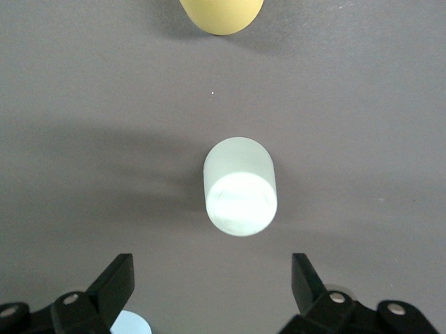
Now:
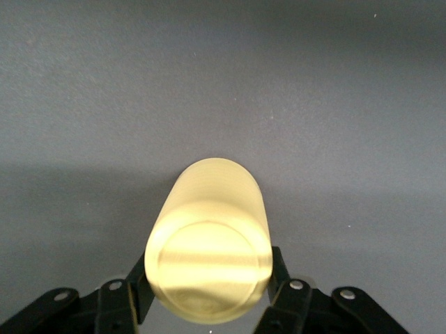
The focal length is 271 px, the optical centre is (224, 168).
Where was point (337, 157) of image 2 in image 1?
out of view
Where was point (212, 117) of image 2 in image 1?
out of view
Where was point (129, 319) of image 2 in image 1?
on the gripper
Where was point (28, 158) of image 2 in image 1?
out of view
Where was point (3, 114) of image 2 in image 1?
out of view
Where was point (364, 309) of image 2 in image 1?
on the gripper
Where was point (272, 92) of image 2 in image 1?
out of view
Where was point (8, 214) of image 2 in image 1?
out of view
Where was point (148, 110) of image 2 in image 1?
out of view
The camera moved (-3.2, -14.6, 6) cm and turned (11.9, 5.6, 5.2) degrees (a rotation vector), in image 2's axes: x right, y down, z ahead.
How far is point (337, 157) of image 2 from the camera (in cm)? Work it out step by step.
Match in image 1: out of view, so can't triangulate
Depth by eye ≈ 20.8 cm
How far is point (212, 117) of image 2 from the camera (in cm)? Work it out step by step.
Match in image 1: out of view, so can't triangulate
Depth by eye ≈ 19.4 cm
